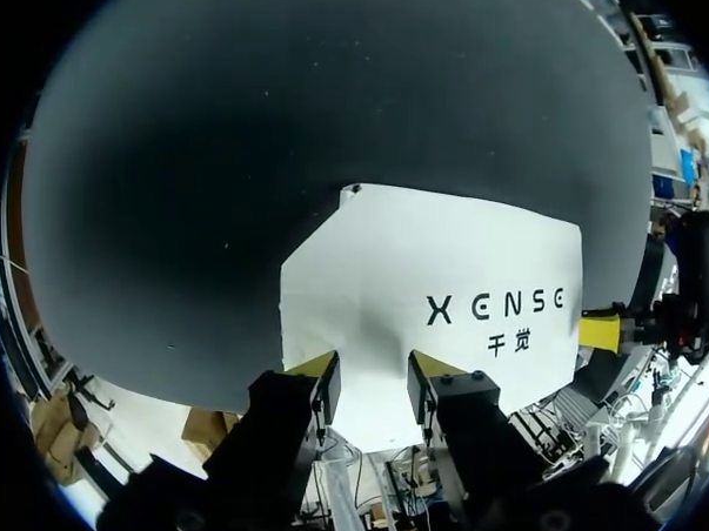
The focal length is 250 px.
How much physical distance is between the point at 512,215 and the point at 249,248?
0.175 meters

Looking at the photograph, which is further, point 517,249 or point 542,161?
point 542,161

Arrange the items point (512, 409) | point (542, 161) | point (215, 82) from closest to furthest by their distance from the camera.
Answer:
point (215, 82)
point (512, 409)
point (542, 161)

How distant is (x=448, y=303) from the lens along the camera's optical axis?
5.15 inches

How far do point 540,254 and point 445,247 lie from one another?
84 mm

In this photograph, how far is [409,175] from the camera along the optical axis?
0.515 feet

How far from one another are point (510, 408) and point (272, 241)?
0.214m

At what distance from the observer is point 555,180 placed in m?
0.174

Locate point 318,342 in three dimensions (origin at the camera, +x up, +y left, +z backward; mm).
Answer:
(-39, 19, -120)

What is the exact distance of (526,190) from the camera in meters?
0.172

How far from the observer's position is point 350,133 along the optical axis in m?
0.143

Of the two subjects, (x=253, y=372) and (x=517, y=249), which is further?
(x=253, y=372)

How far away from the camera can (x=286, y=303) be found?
0.396ft

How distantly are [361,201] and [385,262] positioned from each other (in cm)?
3.4

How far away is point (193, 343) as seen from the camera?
0.171 m

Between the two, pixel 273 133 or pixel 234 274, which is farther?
pixel 234 274

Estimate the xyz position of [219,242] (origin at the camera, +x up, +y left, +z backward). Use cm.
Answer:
(1.6, 9.3, -15.1)

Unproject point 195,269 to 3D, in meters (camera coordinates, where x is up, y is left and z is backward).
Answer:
(-0.003, 0.116, -0.154)

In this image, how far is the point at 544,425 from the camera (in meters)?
1.182

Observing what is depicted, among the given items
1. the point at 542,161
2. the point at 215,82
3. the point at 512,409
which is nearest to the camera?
the point at 215,82

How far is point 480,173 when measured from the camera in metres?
0.163

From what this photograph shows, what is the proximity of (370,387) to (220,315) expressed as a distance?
12.3 centimetres

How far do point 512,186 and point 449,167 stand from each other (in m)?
0.064
